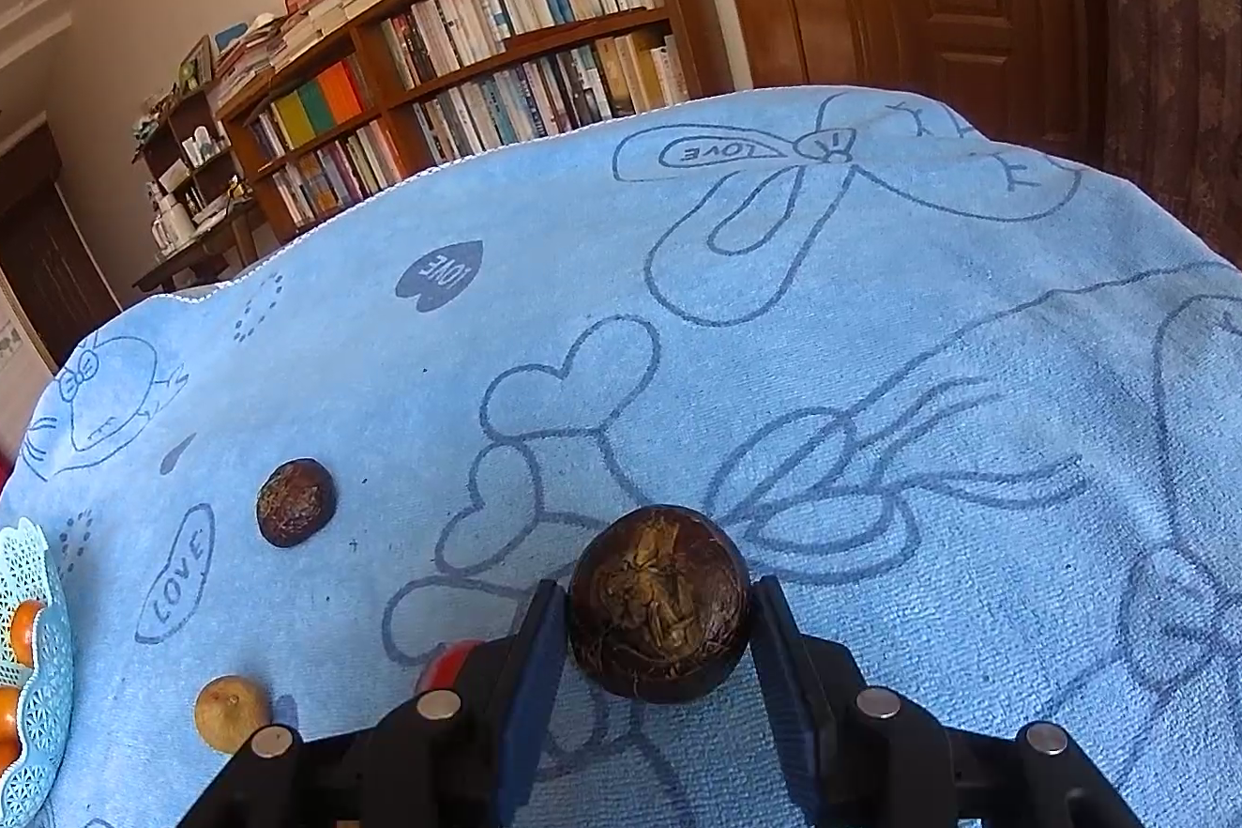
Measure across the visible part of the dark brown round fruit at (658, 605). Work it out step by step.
True size ~ 4.1 cm
Edge pixels: (654, 701), (664, 505)
Apparent size = sqrt((664 - 654)**2 + (701 - 505)**2) = 196 px
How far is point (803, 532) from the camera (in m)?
0.156
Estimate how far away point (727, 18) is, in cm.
102.6
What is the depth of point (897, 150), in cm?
29.6
